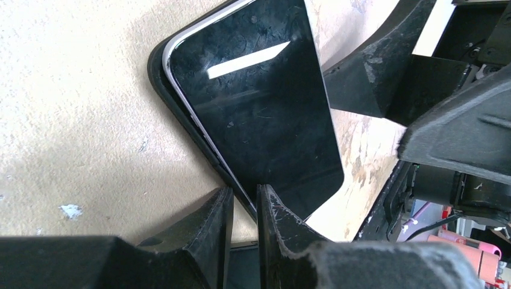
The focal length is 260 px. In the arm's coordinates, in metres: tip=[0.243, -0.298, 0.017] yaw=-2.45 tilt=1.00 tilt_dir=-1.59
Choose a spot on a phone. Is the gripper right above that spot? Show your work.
Phone: at (240, 62)
Going straight down, the gripper lands at: (245, 190)
Gap right in the picture ≈ -0.018 m
Gap up in the picture ≈ 0.067 m
Picture right, in the arm's axes = (cos(yaw), sin(yaw)) = (cos(-2.45), sin(-2.45)) = (-0.770, -0.638)
Picture up, in the arm's axes = (-sin(yaw), cos(yaw)) = (0.638, -0.770)
Move = gap right * picture right + gap up * picture up = -0.018 * (-0.770, -0.638) + 0.067 * (0.638, -0.770) = (0.057, -0.040) m
New position = tip + move = (0.243, -0.298) + (0.057, -0.040) = (0.300, -0.338) m
Distance to move = sqrt(0.057^2 + (-0.040)^2) = 0.070 m
Lined up (within 0.02 m)? 0.070 >= 0.02, so no
